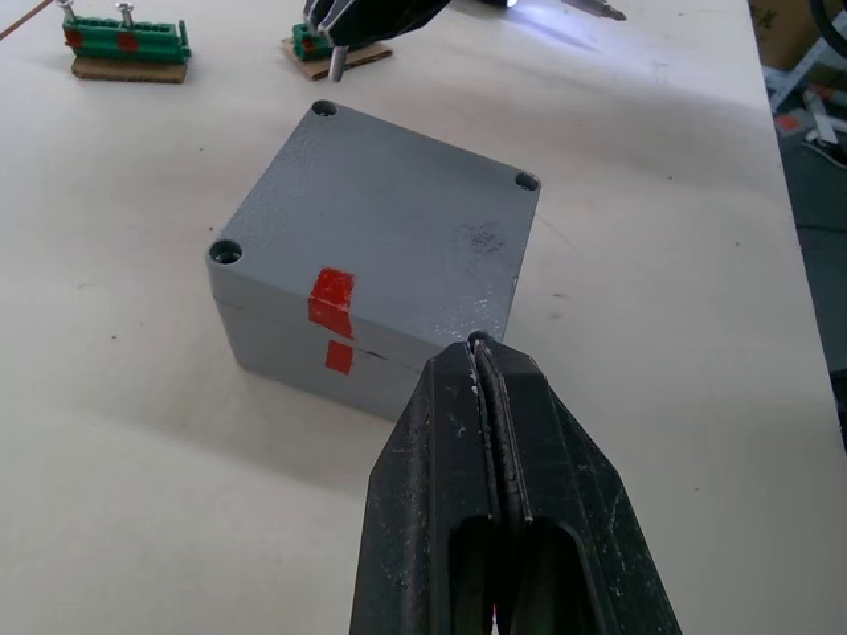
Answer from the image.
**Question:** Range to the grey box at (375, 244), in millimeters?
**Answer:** 140mm

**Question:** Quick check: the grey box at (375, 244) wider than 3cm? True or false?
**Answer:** True

